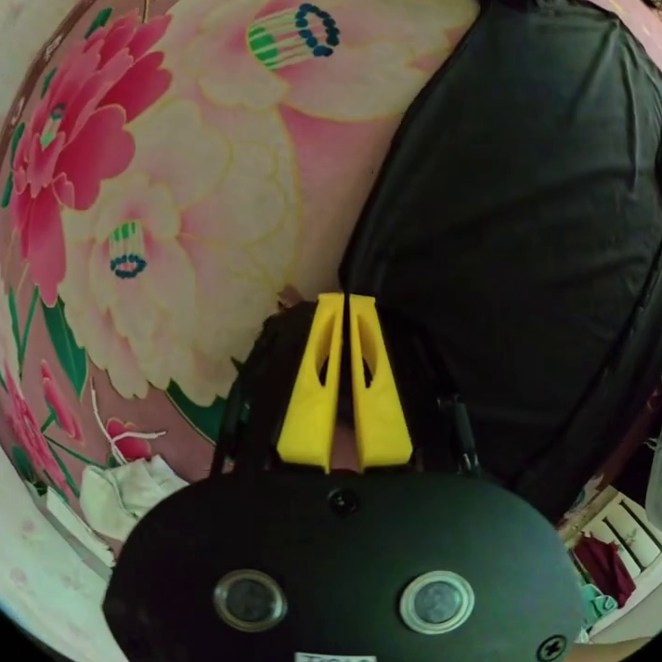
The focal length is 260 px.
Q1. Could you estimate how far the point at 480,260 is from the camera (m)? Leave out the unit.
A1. 0.210

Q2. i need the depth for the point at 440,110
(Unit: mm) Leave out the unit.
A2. 184

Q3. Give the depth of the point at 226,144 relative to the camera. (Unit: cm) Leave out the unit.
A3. 22.0

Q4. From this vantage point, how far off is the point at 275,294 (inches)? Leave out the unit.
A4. 9.7

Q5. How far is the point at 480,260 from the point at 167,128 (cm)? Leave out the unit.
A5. 38.9

